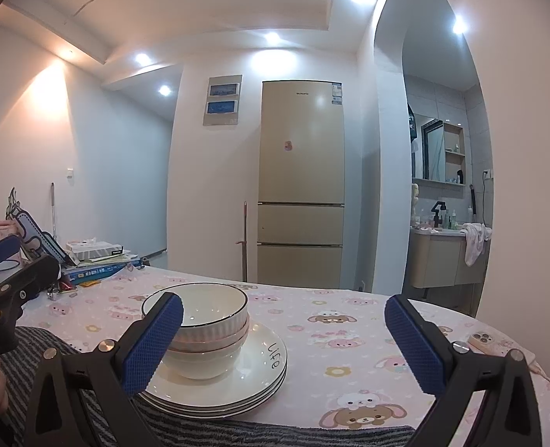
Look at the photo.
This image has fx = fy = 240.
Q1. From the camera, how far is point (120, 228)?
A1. Looks like 2746 millimetres.

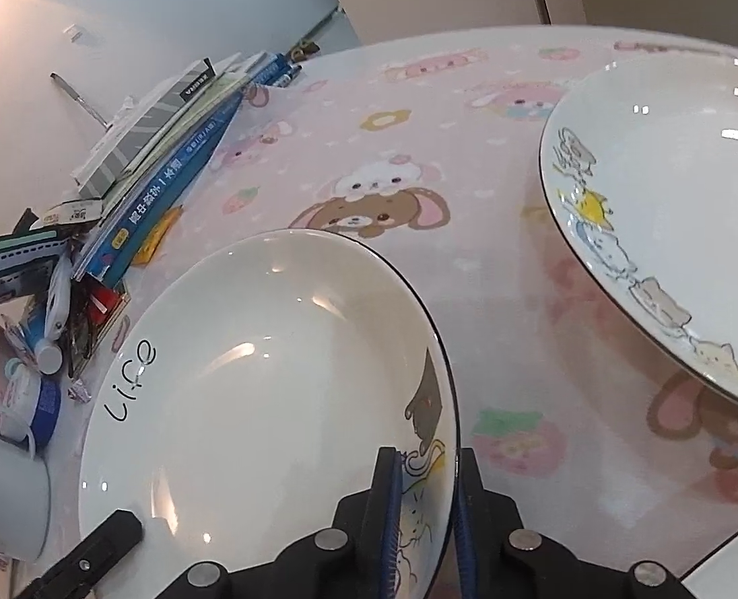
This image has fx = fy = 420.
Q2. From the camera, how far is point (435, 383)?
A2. Looks like 114 millimetres.

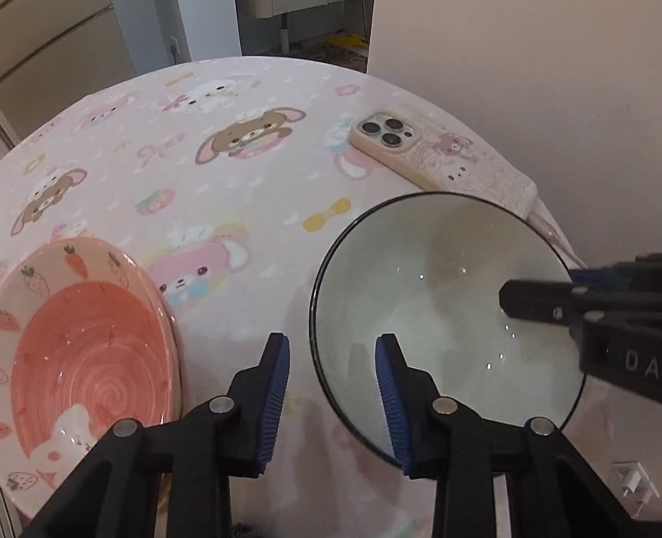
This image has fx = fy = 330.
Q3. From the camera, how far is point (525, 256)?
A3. Looks like 133 millimetres.

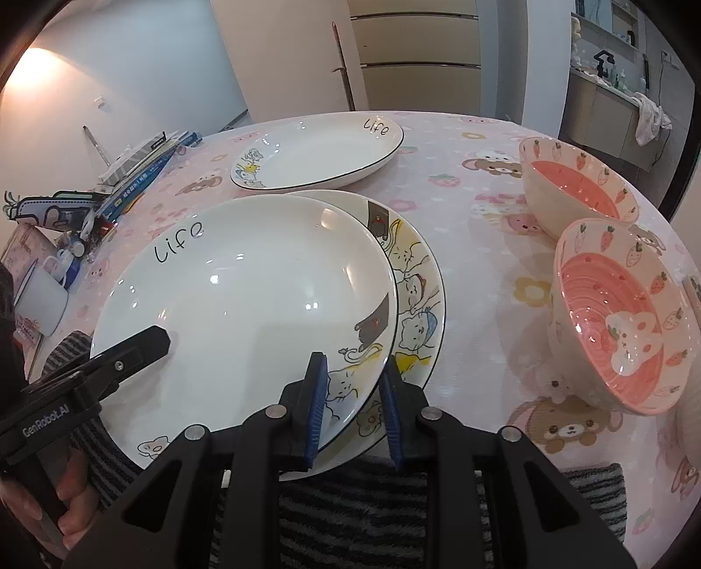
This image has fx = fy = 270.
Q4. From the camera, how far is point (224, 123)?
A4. Looks like 2651 millimetres.

